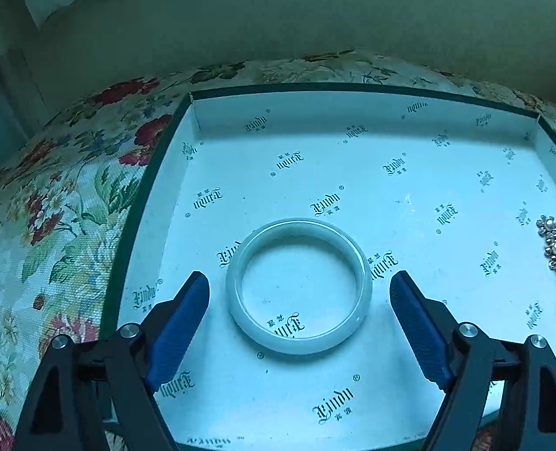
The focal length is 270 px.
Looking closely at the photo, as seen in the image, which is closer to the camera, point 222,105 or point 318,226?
point 318,226

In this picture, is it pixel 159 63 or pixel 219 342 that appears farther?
pixel 159 63

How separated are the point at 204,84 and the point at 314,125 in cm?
18.0

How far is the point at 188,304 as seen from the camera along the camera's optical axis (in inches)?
3.90

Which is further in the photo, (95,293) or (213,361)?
(95,293)

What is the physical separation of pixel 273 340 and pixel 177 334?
0.04m

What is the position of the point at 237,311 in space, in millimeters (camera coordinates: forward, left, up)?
(118, 18, -39)

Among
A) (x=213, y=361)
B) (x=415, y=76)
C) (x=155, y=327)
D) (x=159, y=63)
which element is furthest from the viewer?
(x=159, y=63)

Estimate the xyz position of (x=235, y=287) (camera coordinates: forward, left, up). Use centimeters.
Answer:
(12.5, 2.0, -2.9)

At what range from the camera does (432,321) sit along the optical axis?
76 millimetres

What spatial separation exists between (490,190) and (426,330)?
0.473ft

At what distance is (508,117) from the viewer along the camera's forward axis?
167 mm

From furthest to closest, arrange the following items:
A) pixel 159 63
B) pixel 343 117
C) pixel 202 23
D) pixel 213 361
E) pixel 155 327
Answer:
1. pixel 159 63
2. pixel 202 23
3. pixel 343 117
4. pixel 213 361
5. pixel 155 327

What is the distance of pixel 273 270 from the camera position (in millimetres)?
137

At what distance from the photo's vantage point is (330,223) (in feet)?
0.49

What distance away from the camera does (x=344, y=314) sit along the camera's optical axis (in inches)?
4.79

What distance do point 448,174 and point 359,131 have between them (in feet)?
0.25

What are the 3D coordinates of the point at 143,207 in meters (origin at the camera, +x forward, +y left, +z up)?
(0.130, 0.071, 0.008)

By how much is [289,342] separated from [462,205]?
0.14 meters

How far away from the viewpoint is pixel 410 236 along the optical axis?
0.14 meters

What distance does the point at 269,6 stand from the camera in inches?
11.41

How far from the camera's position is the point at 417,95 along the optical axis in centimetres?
17.1

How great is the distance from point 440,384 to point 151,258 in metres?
0.14
